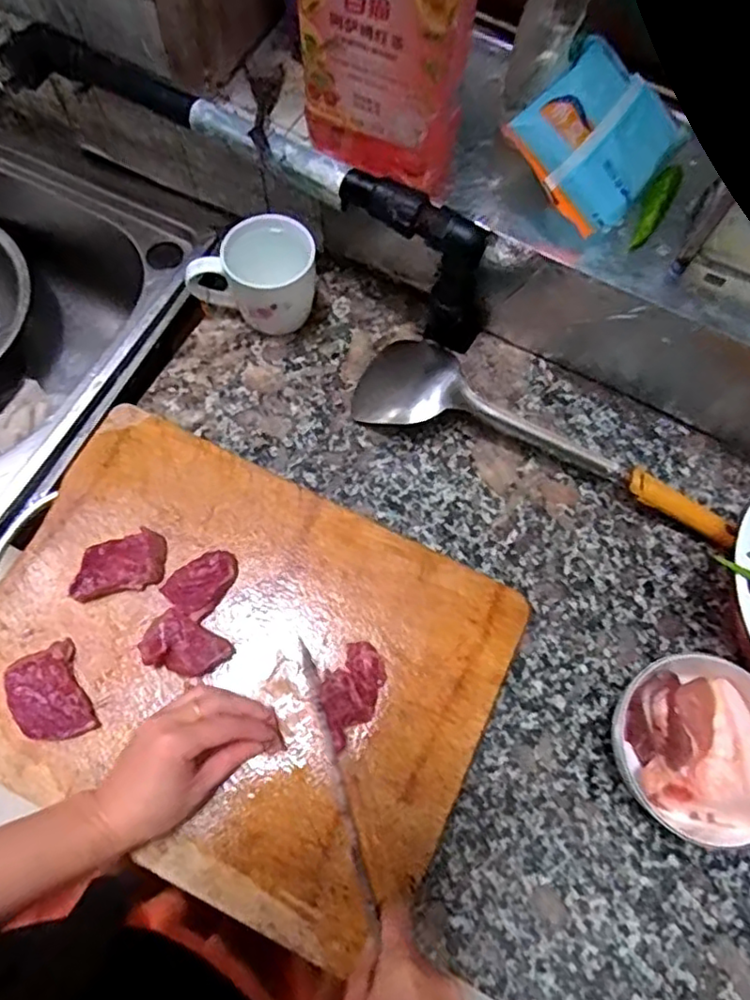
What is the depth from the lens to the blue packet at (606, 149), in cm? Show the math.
Opposite edges: (514, 115), (622, 223)
True size parallel to the image plane ≈ 11.8 cm
Apparent size = √((622 - 514)² + (223 - 115)²) = 153 px
Focal length ≈ 640 px
Distance from the camera = focal length · true size / apparent size = 640 · 11.8 / 153 = 49.4 cm
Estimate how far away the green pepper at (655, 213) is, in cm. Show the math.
Opposite edges: (677, 164), (630, 251)
True size parallel to the image plane ≈ 8.1 cm
Apparent size = √((677 - 630)² + (251 - 164)²) = 99 px
Distance from the camera = focal length · true size / apparent size = 640 · 8.1 / 99 = 52.4 cm
